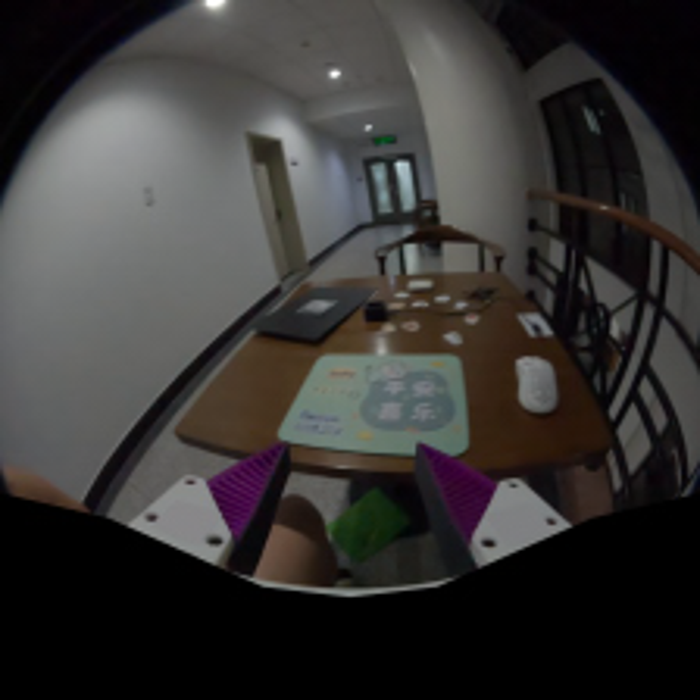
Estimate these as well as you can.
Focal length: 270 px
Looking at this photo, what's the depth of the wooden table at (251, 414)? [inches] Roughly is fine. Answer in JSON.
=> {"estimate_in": 17}
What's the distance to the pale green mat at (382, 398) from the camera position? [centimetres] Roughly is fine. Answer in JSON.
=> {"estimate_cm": 41}
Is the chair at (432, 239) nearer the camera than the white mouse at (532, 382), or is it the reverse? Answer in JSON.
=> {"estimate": "white mouse"}
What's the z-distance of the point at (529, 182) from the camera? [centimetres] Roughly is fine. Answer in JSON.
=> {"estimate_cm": 114}
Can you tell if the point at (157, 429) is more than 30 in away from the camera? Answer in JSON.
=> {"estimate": true}
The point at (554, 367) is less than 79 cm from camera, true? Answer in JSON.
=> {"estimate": true}
